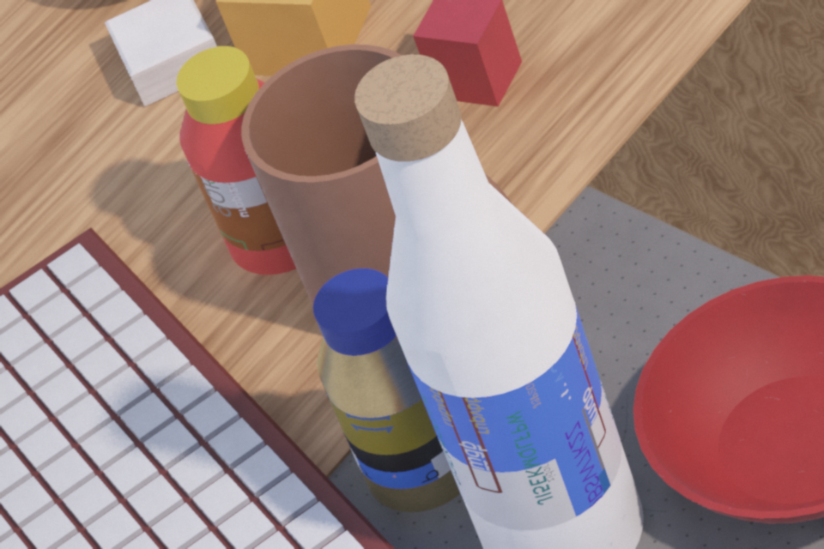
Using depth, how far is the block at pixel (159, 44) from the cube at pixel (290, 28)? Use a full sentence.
The distance of the block at pixel (159, 44) from the cube at pixel (290, 28) is about 0.065m.
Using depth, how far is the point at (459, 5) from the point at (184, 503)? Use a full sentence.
The distance of the point at (459, 5) from the point at (184, 503) is about 0.253m.
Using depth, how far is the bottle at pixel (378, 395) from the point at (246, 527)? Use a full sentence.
The distance of the bottle at pixel (378, 395) from the point at (246, 527) is about 0.082m.
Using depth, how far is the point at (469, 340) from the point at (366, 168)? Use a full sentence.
The distance of the point at (469, 340) from the point at (366, 168) is about 0.146m.
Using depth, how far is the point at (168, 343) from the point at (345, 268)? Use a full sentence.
The distance of the point at (168, 343) from the point at (345, 268) is about 0.088m.
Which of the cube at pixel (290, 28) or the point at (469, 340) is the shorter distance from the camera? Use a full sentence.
Of the cube at pixel (290, 28) and the point at (469, 340), the lower depth value goes to the point at (469, 340).
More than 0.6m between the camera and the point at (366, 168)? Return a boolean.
true
